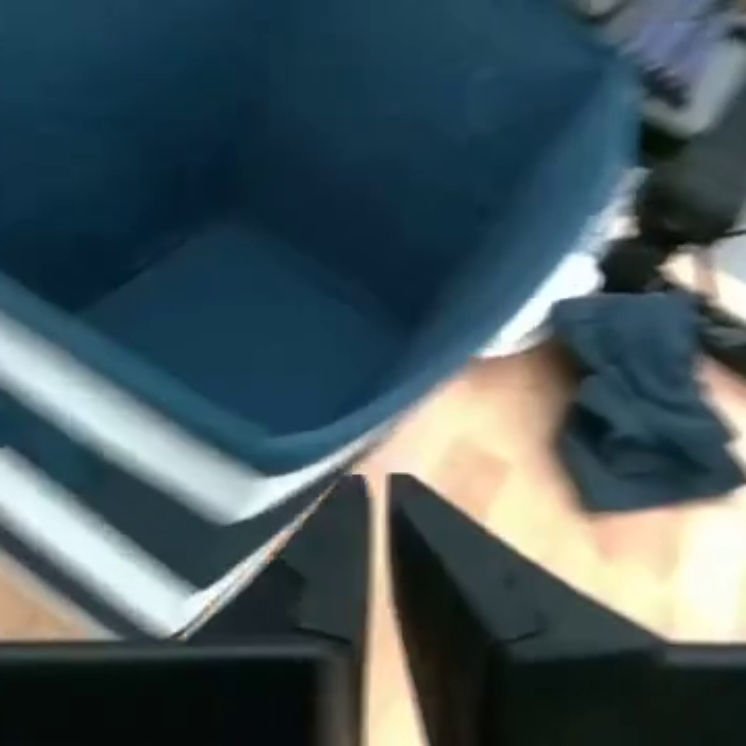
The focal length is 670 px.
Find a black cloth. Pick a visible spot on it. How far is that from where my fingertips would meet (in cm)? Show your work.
Where the fingertips would meet: pixel (369, 498), depth ≈ 11.0 cm
Black cloth: pixel (645, 436), depth ≈ 52.2 cm
Ahead = object depth - fingertip depth = 52.2 - 11.0 = 41.2 cm
Right of the fingertips ≈ 25.4 cm
Down from the fingertips ≈ 2.4 cm
Straight-line distance = √(ahead² + right² + down²) = √(41.2² + 25.4² + 2.4²) = 48.5 cm
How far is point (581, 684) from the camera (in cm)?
4.3
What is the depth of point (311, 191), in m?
0.536
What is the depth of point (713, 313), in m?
0.699
